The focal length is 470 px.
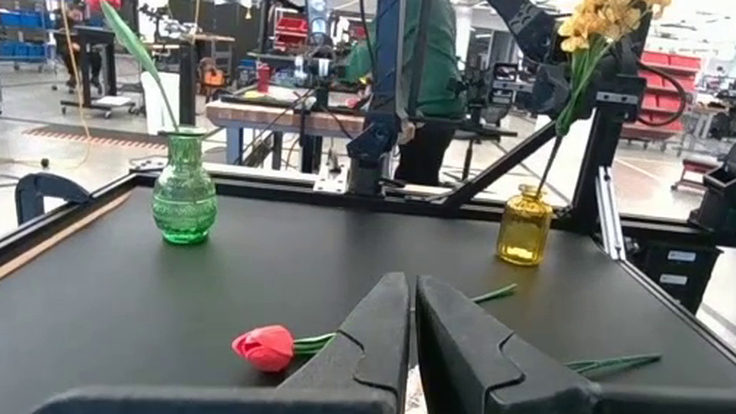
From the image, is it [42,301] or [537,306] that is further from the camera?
[537,306]

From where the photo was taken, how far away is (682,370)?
1.389ft

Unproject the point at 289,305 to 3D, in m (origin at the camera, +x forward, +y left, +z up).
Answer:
(0.473, 0.079, -0.099)

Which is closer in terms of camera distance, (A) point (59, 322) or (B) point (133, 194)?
(A) point (59, 322)

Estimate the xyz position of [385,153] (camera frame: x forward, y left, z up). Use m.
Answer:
(0.765, -0.028, 0.085)

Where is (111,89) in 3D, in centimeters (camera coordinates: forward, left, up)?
(534.0, 289.2, 132.2)

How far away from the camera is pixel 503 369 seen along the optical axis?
0.063m

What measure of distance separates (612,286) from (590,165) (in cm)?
24.5

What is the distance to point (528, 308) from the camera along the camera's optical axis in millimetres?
511

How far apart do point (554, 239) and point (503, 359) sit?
2.343ft

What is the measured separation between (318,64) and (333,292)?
1.366 meters

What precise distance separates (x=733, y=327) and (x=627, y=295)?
261.5cm

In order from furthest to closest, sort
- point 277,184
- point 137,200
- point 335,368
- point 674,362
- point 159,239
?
point 277,184 → point 137,200 → point 159,239 → point 674,362 → point 335,368

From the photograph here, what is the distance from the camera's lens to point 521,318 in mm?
489

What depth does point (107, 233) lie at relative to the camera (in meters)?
0.593

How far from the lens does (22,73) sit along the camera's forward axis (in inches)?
215.12

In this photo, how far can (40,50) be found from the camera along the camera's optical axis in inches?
200.40

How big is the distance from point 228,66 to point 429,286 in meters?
4.803

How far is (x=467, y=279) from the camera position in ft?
1.853

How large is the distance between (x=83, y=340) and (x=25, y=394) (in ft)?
0.214

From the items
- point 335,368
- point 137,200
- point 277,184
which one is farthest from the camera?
point 277,184

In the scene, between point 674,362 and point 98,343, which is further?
point 674,362

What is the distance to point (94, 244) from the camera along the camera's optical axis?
56.3 cm
